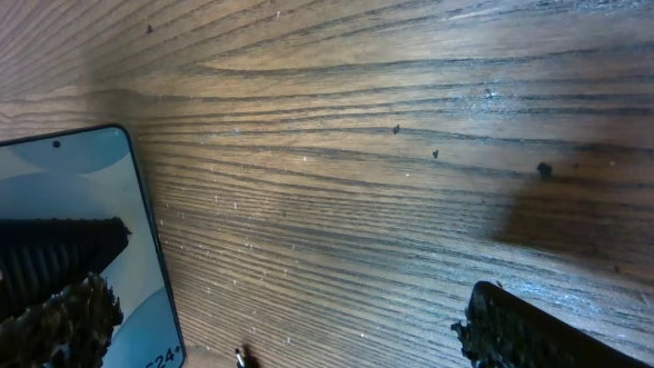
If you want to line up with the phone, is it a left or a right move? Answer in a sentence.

Aligning the TCP with the phone requires a shift to the left.

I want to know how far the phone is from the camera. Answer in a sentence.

Looking through the camera, the phone is about 164 mm away.

